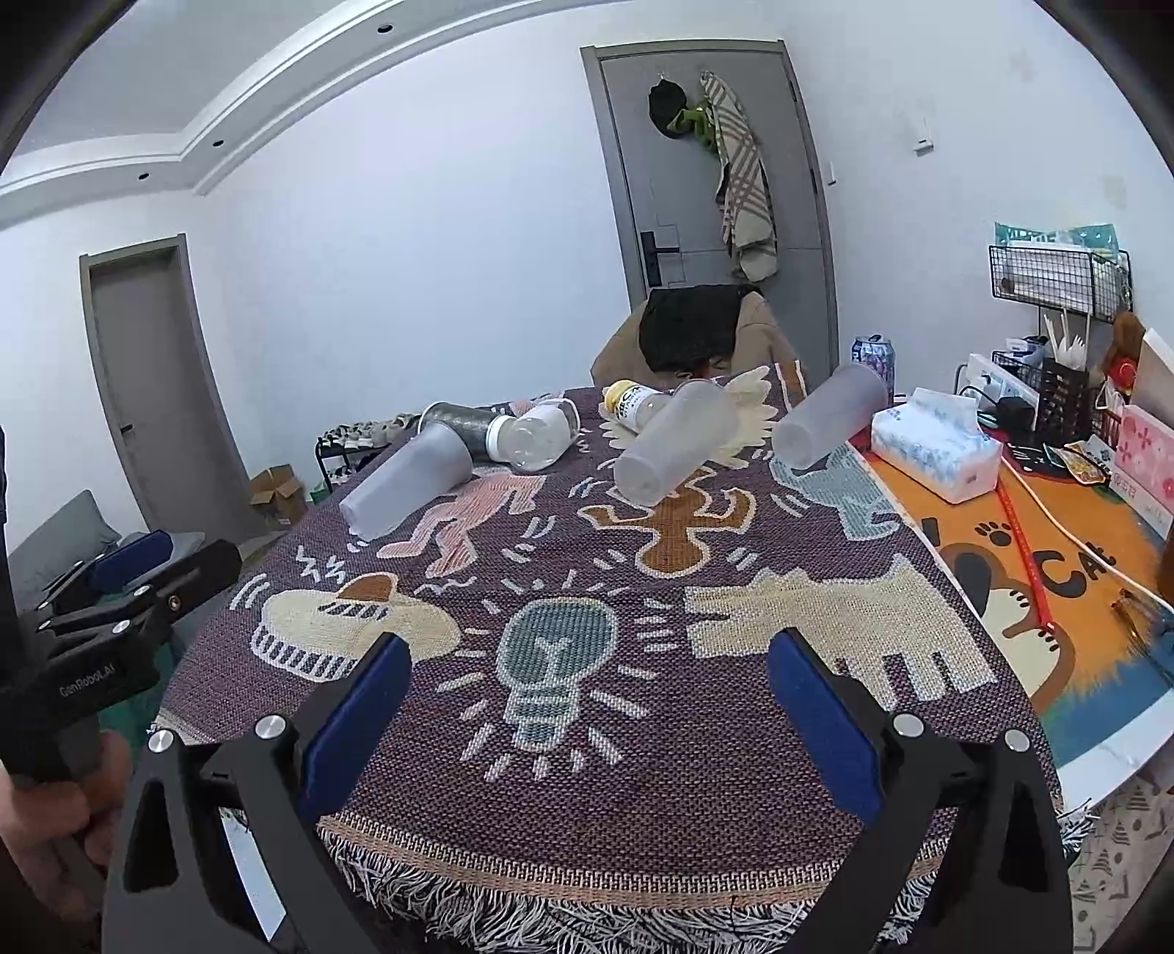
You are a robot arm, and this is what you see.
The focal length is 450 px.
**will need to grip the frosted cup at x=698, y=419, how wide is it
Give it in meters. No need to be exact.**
0.07 m

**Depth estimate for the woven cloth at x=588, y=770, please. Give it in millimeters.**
198 mm

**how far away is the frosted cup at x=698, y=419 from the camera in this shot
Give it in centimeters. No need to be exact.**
46 cm

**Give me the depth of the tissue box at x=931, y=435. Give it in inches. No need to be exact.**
14 in

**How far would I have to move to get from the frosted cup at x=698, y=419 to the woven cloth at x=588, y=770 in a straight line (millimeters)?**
360 mm

